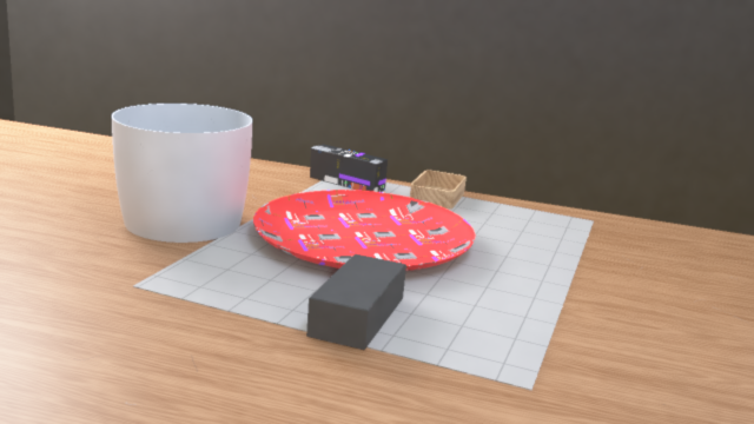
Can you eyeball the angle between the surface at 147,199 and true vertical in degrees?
6°
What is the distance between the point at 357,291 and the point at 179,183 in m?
0.211 metres
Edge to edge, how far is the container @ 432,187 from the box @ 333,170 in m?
0.035 metres
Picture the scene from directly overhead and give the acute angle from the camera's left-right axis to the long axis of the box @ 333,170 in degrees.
32°
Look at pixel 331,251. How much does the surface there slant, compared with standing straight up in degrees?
90°
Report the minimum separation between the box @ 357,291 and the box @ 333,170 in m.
0.260 metres
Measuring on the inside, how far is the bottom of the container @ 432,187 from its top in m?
0.018 metres
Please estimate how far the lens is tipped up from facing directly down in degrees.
71°
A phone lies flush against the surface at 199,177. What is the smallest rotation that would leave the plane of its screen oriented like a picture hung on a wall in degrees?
3°
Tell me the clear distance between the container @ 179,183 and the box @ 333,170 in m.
0.152 metres
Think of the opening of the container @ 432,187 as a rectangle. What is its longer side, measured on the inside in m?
0.071 metres
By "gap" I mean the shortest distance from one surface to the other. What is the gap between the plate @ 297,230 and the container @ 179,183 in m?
0.012 metres
